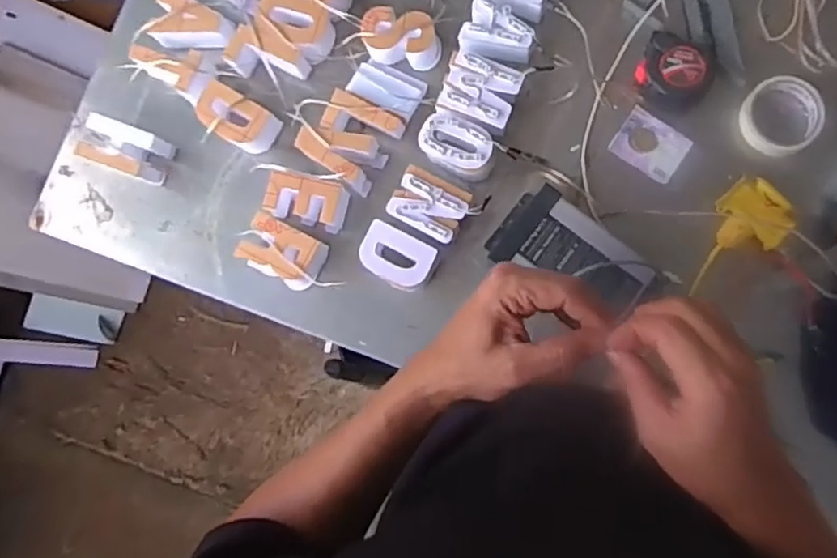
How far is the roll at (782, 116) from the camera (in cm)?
74.1
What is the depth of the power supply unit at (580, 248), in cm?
71.7
